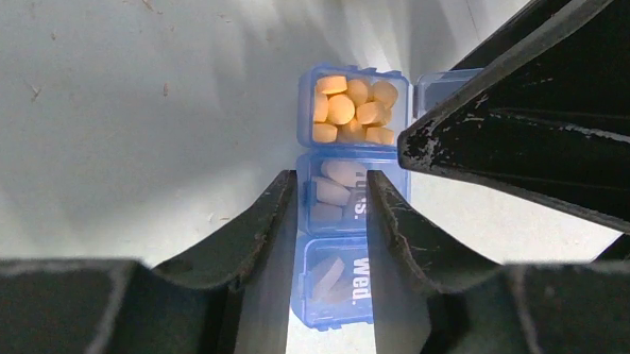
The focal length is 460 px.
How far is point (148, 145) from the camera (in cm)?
14.3
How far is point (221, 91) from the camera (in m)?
0.154
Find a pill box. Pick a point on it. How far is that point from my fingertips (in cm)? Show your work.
Where the fingertips would meet: pixel (333, 184), depth ≈ 14.9 cm
Pill box: pixel (329, 287), depth ≈ 15.3 cm
Forward = object depth - fingertip depth = 15.3 - 14.9 = 0.4 cm
Right of the fingertips ≈ -0.1 cm
Down from the fingertips ≈ 3.5 cm
Total distance = sqrt(forward^2 + right^2 + down^2) = sqrt(0.4^2 + (-0.1)^2 + 3.5^2) = 3.5 cm
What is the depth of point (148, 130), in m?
0.143
